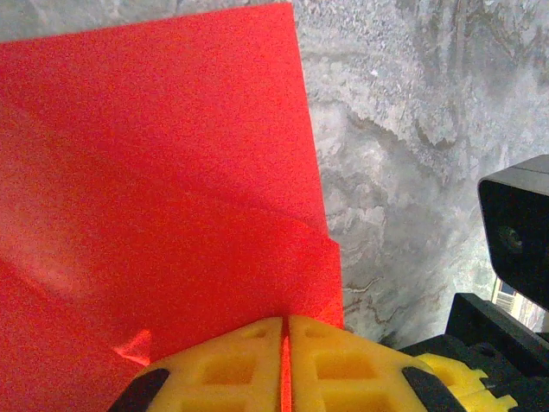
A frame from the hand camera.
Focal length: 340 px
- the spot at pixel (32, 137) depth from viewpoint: 0.049 metres
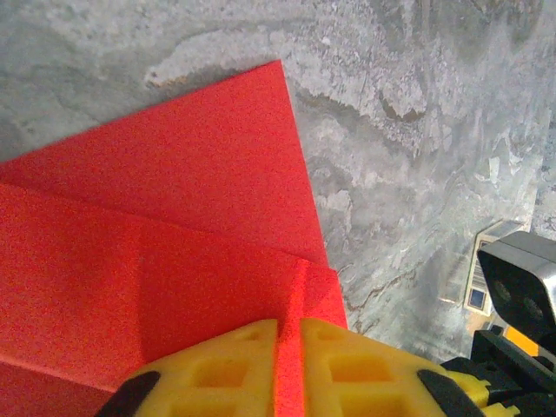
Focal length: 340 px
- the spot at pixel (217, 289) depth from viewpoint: 0.076 metres
